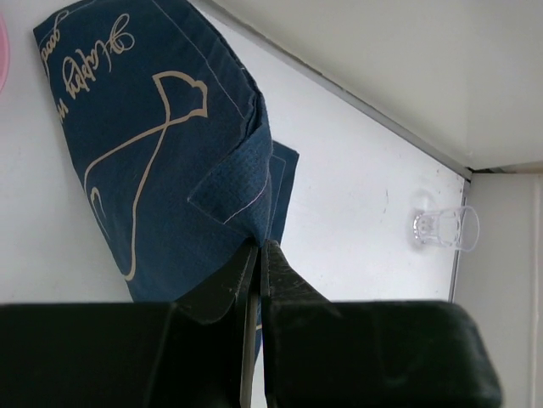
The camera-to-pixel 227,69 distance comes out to 6.7 inches.
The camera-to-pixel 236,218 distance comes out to 5.4 inches.
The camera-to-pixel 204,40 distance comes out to 7.3 inches.
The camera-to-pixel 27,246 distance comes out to 12.4 inches.
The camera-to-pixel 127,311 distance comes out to 1.3 inches.
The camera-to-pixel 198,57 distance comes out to 7.4 inches.
